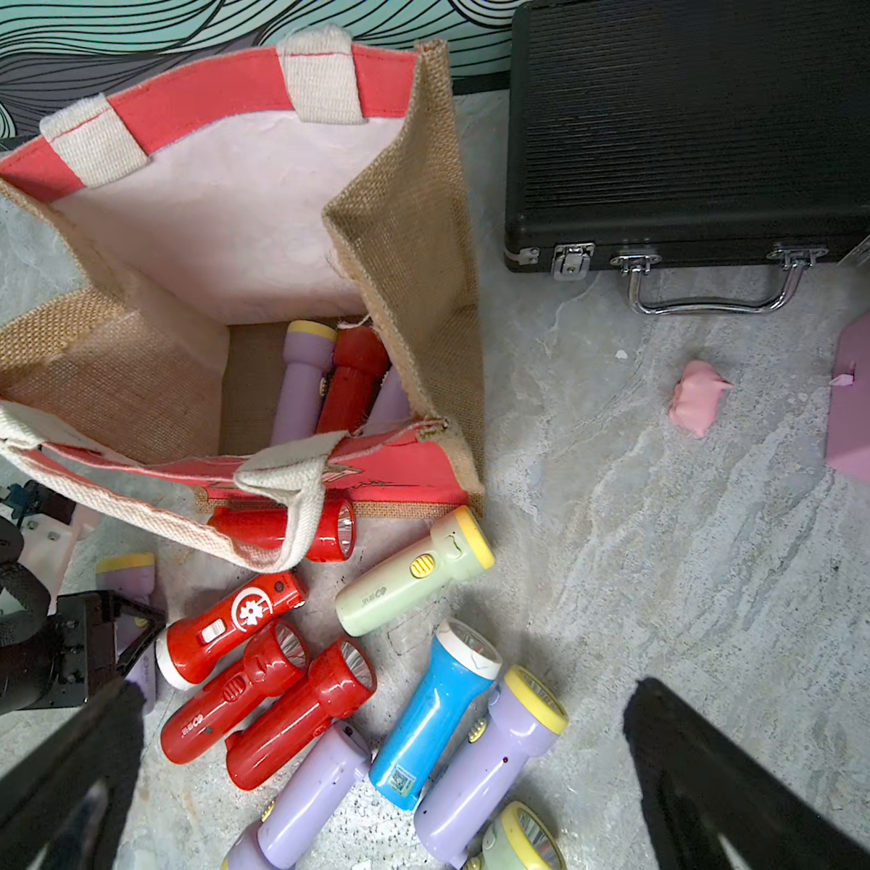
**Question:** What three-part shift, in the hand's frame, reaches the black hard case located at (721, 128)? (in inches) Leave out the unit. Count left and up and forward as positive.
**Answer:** -9.8, +4.4, +13.5

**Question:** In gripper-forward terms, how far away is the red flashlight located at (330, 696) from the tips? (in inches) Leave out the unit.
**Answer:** 6.7

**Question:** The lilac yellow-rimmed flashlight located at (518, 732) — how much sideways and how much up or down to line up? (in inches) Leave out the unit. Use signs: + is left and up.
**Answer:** -3.6, -8.4

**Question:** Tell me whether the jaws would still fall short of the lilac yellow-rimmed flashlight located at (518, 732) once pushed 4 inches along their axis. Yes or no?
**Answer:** Yes

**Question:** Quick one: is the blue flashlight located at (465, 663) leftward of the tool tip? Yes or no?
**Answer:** No

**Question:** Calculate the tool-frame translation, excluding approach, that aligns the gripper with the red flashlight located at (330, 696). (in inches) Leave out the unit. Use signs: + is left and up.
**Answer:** +1.2, -8.9

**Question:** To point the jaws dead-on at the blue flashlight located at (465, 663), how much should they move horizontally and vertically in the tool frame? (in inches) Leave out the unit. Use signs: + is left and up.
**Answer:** -2.4, -7.3

